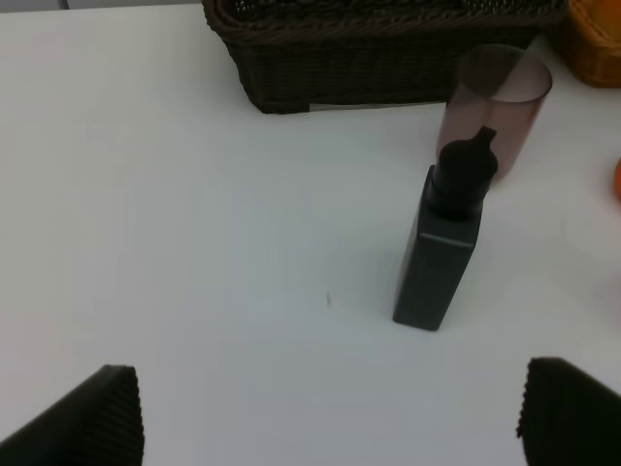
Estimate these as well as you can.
For the shortest reach from an image edge to the mauve cup, should the arm enter from the left or right edge?

Right.

Would the mauve cup sit on the right once the photo is rotated through 180 degrees?

No.

